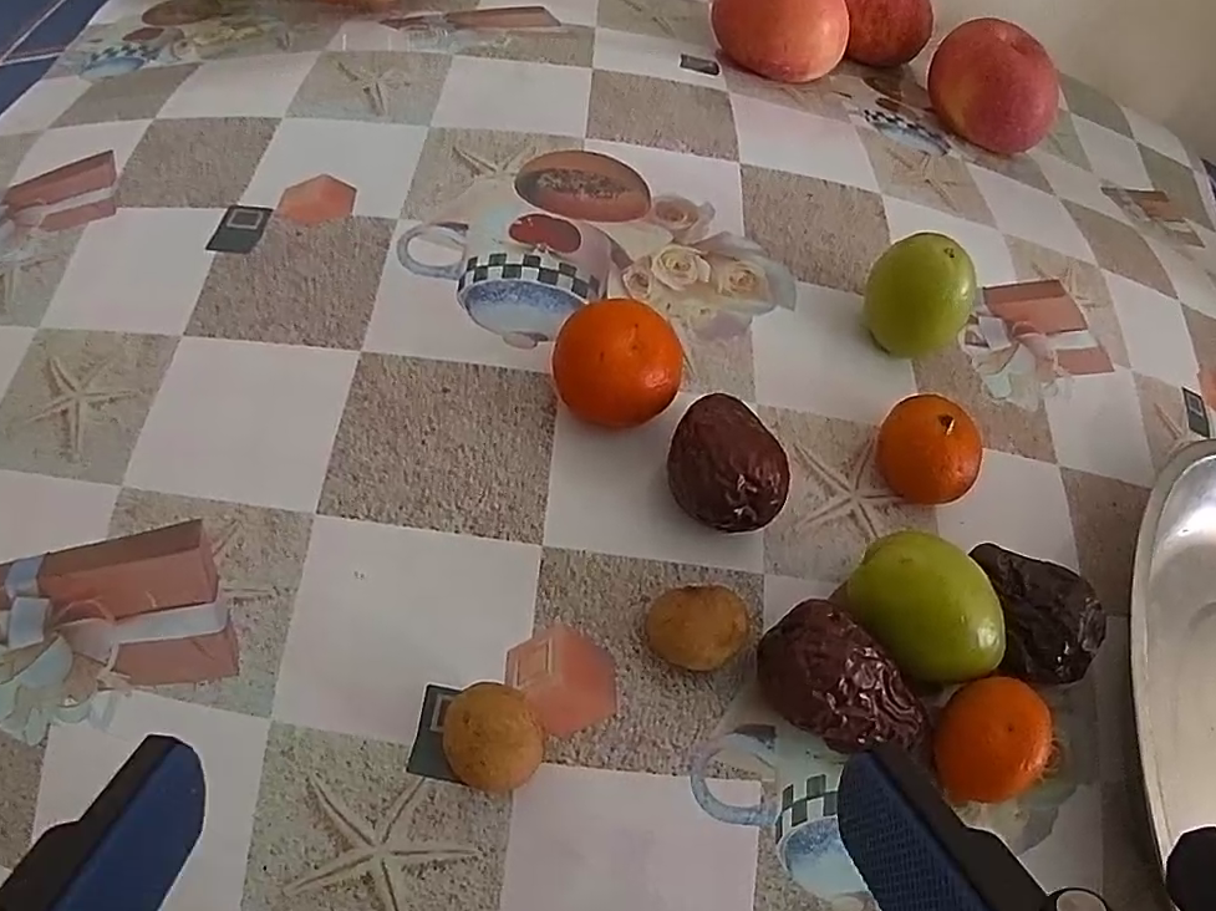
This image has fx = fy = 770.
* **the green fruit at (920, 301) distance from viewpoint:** 9 inches.
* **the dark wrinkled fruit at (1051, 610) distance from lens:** 7 inches.
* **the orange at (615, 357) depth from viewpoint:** 8 inches.
